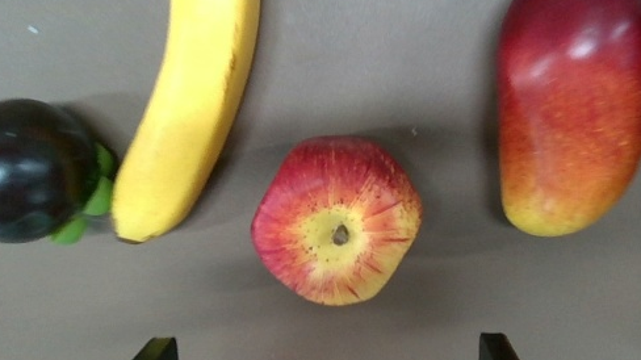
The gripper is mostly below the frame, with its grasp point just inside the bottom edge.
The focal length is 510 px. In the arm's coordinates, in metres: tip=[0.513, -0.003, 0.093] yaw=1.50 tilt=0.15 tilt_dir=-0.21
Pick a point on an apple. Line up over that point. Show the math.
Apple: at (335, 238)
Going straight down, the gripper lands at: (339, 291)
Error right in the image: about -0.001 m
Error up in the image: about 0.021 m
Image right, in the arm's axes = (cos(yaw), sin(yaw)) = (cos(1.50), sin(1.50)) = (0.071, 0.997)
Image up, in the arm's axes = (-sin(yaw), cos(yaw)) = (-0.997, 0.071)
Move = error right * image right + error up * image up = -0.001 * (0.071, 0.997) + 0.021 * (-0.997, 0.071) = (-0.021, 0.000) m
Target = tip + move = (0.513, -0.003) + (-0.021, 0.000) = (0.492, -0.003) m
Distance to move = sqrt((-0.021)^2 + 0.000^2) = 0.021 m
Already lined up (within 0.02 m)? 0.021 >= 0.02, so no
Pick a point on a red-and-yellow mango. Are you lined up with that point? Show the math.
Red-and-yellow mango: at (577, 90)
Going straight down, the gripper lands at: (339, 291)
Error right in the image: about 0.090 m
Error up in the image: about 0.077 m
Image right, in the arm's axes = (cos(yaw), sin(yaw)) = (cos(1.50), sin(1.50)) = (0.071, 0.997)
Image up, in the arm's axes = (-sin(yaw), cos(yaw)) = (-0.997, 0.071)
Move = error right * image right + error up * image up = 0.090 * (0.071, 0.997) + 0.077 * (-0.997, 0.071) = (-0.070, 0.095) m
Target = tip + move = (0.513, -0.003) + (-0.070, 0.095) = (0.443, 0.092) m
Distance to move = sqrt((-0.070)^2 + 0.095^2) = 0.118 m
Lined up (within 0.02 m)? 0.118 >= 0.02, so no
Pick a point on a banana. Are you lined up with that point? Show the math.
Banana: at (189, 29)
Going straight down, the gripper lands at: (339, 291)
Error right in the image: about -0.059 m
Error up in the image: about 0.101 m
Image right, in the arm's axes = (cos(yaw), sin(yaw)) = (cos(1.50), sin(1.50)) = (0.071, 0.997)
Image up, in the arm's axes = (-sin(yaw), cos(yaw)) = (-0.997, 0.071)
Move = error right * image right + error up * image up = -0.059 * (0.071, 0.997) + 0.101 * (-0.997, 0.071) = (-0.105, -0.052) m
Target = tip + move = (0.513, -0.003) + (-0.105, -0.052) = (0.408, -0.055) m
Distance to move = sqrt((-0.105)^2 + (-0.052)^2) = 0.117 m
Lined up (within 0.02 m)? 0.117 >= 0.02, so no
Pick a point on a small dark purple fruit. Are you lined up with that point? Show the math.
Small dark purple fruit: at (19, 170)
Going straight down, the gripper lands at: (339, 291)
Error right in the image: about -0.128 m
Error up in the image: about 0.048 m
Image right, in the arm's axes = (cos(yaw), sin(yaw)) = (cos(1.50), sin(1.50)) = (0.071, 0.997)
Image up, in the arm's axes = (-sin(yaw), cos(yaw)) = (-0.997, 0.071)
Move = error right * image right + error up * image up = -0.128 * (0.071, 0.997) + 0.048 * (-0.997, 0.071) = (-0.057, -0.124) m
Target = tip + move = (0.513, -0.003) + (-0.057, -0.124) = (0.456, -0.127) m
Distance to move = sqrt((-0.057)^2 + (-0.124)^2) = 0.136 m
Lined up (within 0.02 m)? 0.136 >= 0.02, so no
